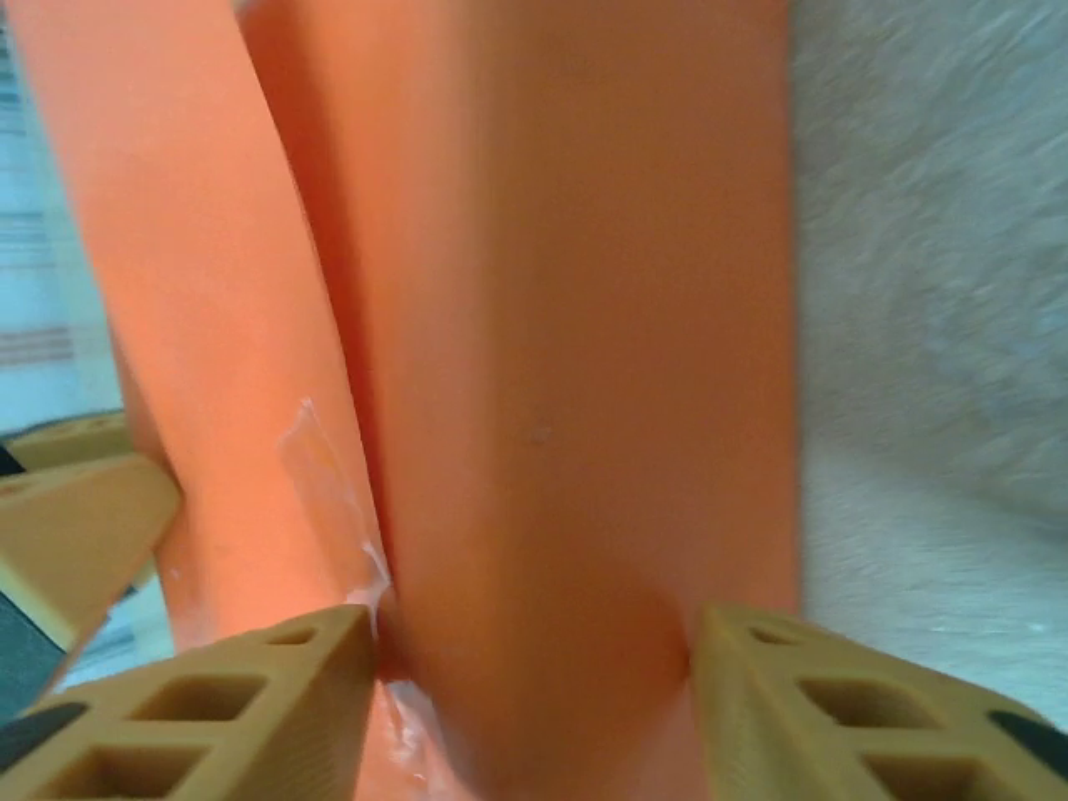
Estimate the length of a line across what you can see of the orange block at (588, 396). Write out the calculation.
True span ≈ 7.1 cm
Opposite edges: (357, 402), (793, 392)
Span in pixels = √((793 - 357)² + (402 - 392)²) = 436 px
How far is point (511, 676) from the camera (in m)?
0.086
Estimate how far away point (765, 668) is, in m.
0.072
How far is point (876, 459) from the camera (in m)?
0.107
